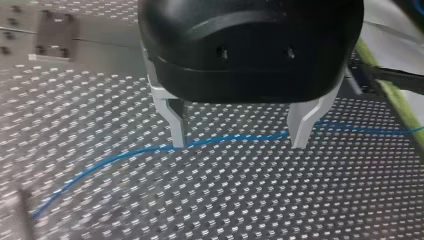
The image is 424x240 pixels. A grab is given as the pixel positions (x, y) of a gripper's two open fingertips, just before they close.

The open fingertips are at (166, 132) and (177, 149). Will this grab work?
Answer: No

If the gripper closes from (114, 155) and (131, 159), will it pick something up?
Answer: No

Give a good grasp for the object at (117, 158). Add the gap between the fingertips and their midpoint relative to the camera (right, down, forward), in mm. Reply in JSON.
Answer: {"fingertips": [[113, 149], [123, 169]], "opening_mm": 30, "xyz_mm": [-119, 37, 372]}

